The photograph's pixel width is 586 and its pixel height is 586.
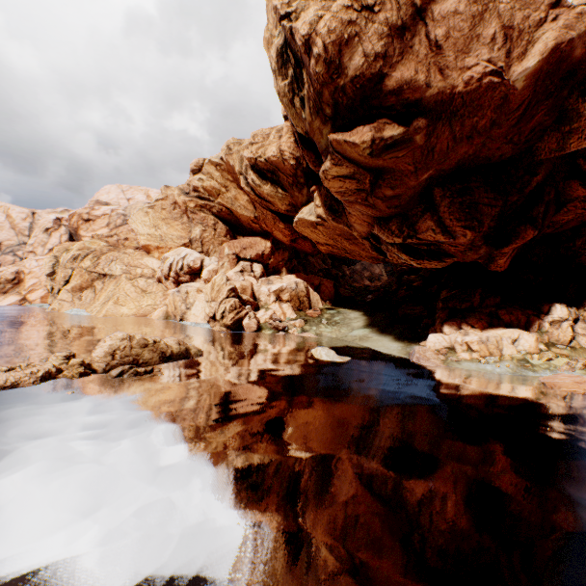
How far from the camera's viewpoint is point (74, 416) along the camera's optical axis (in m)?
15.6

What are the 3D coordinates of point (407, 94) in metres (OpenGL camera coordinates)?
(7.99, 13.87, -21.32)

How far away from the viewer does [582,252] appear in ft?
118

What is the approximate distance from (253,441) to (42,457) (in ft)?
26.3

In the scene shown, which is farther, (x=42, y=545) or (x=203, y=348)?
(x=203, y=348)

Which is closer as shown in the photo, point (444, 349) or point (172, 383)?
point (172, 383)

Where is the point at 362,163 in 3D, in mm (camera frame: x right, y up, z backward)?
(5759, 10694, -25234)

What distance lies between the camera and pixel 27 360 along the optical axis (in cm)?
2506

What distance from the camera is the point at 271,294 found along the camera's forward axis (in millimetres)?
51894

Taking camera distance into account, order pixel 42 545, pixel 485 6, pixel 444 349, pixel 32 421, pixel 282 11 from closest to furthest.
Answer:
pixel 42 545 → pixel 32 421 → pixel 485 6 → pixel 282 11 → pixel 444 349

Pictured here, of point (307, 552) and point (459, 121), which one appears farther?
point (459, 121)

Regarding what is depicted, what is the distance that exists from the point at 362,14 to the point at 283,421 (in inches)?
1038

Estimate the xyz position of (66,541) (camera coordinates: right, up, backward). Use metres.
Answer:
(-5.98, -6.56, -8.33)

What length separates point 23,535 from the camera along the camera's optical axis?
848 cm

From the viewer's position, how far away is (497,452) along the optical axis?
1383 cm

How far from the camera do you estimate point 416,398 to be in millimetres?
20449

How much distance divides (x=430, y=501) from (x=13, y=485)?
1389cm

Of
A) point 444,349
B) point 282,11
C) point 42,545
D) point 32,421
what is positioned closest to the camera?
point 42,545

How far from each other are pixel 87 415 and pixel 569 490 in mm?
21072

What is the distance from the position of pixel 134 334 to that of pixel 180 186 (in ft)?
173

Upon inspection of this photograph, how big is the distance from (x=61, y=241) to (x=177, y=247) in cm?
3781

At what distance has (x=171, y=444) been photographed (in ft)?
43.7

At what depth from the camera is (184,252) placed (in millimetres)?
61997
